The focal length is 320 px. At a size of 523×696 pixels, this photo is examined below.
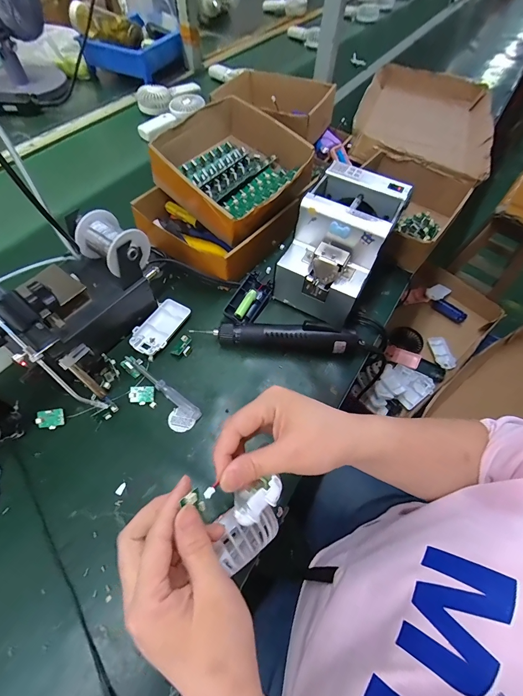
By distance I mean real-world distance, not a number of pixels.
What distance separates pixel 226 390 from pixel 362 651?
28.9 cm

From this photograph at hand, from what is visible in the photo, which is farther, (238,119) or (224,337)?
(238,119)

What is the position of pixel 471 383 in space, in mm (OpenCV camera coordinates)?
(601, 102, 920)

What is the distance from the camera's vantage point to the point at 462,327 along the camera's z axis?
937 mm

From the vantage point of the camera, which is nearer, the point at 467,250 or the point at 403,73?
the point at 403,73

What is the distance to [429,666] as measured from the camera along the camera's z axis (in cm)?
20.6

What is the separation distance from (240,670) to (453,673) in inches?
5.12

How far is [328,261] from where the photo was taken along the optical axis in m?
0.43

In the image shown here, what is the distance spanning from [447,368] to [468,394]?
0.15m

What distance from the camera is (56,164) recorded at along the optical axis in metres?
0.73

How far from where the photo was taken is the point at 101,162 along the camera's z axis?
2.544 ft

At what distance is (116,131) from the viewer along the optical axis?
774mm

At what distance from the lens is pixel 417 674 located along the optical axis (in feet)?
0.68

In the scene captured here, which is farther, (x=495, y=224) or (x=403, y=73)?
(x=495, y=224)

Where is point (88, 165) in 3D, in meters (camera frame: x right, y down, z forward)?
(-0.413, -0.435, 0.765)

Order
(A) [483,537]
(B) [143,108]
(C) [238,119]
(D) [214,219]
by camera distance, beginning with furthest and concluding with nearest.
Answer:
(B) [143,108] → (C) [238,119] → (D) [214,219] → (A) [483,537]

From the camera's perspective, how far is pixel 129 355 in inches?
17.58

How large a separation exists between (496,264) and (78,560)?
4.904 ft

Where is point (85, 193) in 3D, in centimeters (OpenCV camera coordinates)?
(-42.6, -37.5, 77.7)

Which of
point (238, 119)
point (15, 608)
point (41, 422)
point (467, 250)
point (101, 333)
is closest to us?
point (15, 608)

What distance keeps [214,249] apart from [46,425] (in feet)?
1.14

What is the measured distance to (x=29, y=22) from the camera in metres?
0.75

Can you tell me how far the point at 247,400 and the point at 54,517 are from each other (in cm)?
25.1
